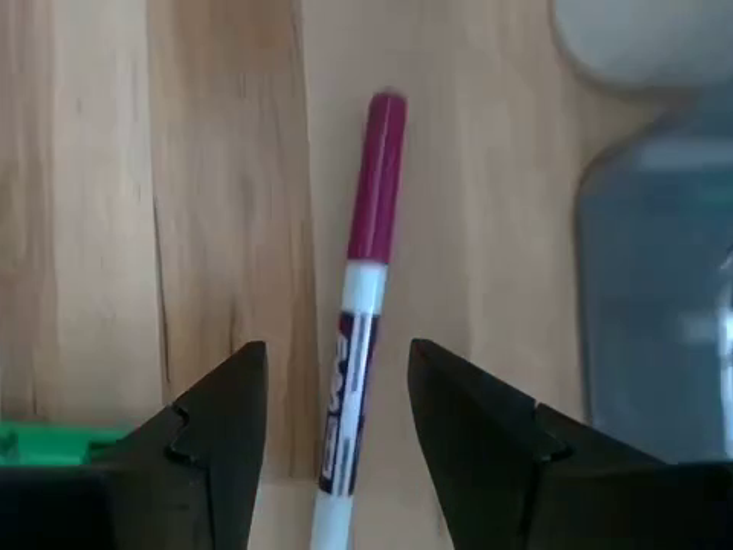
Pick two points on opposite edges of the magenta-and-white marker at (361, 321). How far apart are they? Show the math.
Real size ≈ 1.1 cm
Opposite edges: (339, 318), (378, 324)
Size in the image = √((378 - 339)² + (324 - 318)²) = 39 px
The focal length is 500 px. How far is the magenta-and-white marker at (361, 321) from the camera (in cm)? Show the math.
Distance from the camera = focal length · real size / size in the image = 500 · 1.1 / 39 = 14.1 cm
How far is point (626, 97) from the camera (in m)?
0.148
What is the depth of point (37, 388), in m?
0.136
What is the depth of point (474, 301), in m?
0.144
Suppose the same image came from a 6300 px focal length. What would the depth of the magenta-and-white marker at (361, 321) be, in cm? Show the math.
Distance from the camera = focal length · real size / size in the image = 6300 · 1.1 / 39 = 177.7 cm
